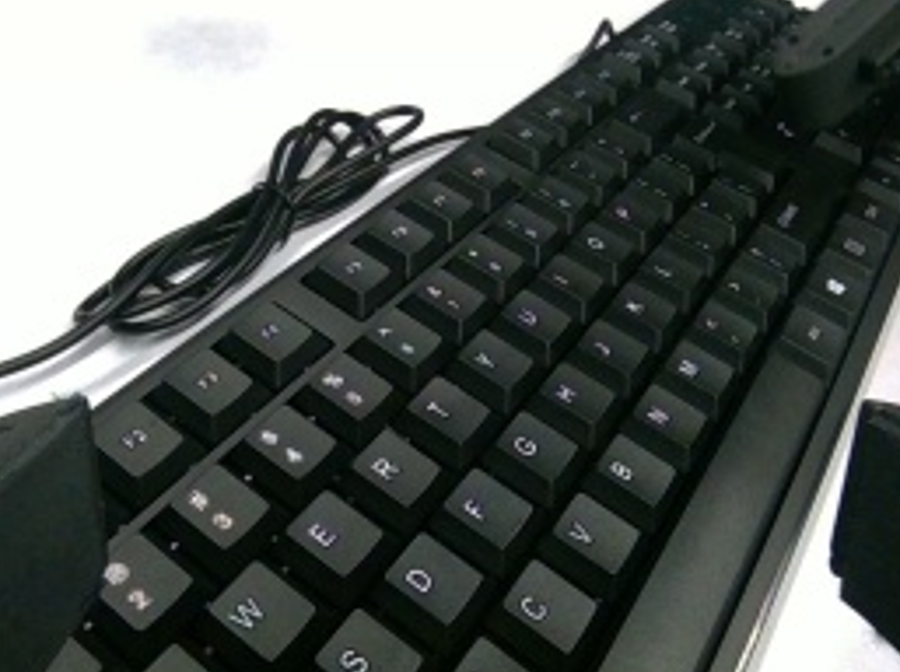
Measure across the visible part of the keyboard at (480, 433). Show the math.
Actual size: about 13.3 cm
Endpoints: (206, 326), (787, 554)
Size in the image = sqrt((787 - 206)^2 + (554 - 326)^2) = 624 px
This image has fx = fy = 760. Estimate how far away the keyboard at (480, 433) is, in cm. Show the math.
Distance = focal length * actual size / size in the image = 760 * 13.3 / 624 = 16.2 cm
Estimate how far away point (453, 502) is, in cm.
14.7
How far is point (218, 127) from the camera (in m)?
0.255
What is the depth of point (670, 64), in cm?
29.3
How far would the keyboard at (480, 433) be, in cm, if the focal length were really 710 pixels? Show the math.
Distance = focal length * actual size / size in the image = 710 * 13.3 / 624 = 15.1 cm
